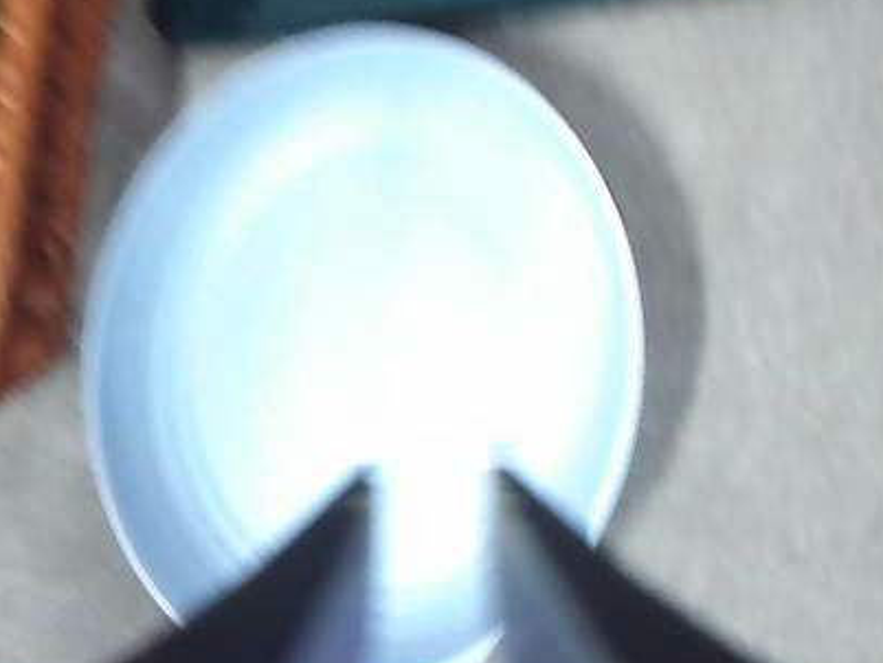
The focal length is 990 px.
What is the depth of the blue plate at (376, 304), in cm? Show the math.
Real span ≈ 13.7 cm
Opposite edges: (298, 41), (385, 471)
Span in pixels = √((385 − 298)² + (471 − 41)²) = 439 px
Distance = focal length × real span / span in pixels = 990 × 13.7 / 439 = 30.9 cm
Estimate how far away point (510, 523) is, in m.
0.11
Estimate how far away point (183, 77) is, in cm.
37.1
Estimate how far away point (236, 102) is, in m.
0.32
